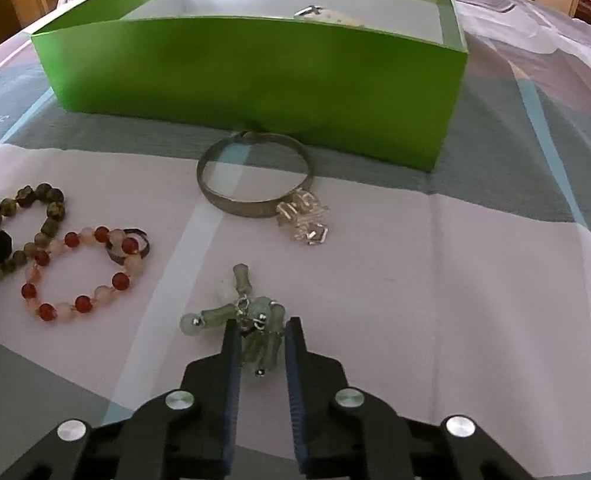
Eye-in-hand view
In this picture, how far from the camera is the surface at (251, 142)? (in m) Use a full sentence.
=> From where the picture was taken, the surface at (251, 142) is about 0.200 m away.
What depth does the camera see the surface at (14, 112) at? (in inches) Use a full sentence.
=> The camera is separated from the surface at (14, 112) by 9.6 in.
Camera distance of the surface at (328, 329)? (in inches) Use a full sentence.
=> The surface at (328, 329) has a depth from the camera of 5.4 in.
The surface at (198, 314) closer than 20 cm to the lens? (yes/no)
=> yes
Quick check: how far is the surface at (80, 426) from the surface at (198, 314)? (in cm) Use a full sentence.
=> distance from the surface at (80, 426) to the surface at (198, 314) is roughly 8.0 cm
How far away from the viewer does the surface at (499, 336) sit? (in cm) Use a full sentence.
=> The surface at (499, 336) lies at roughly 13.2 cm from the camera.
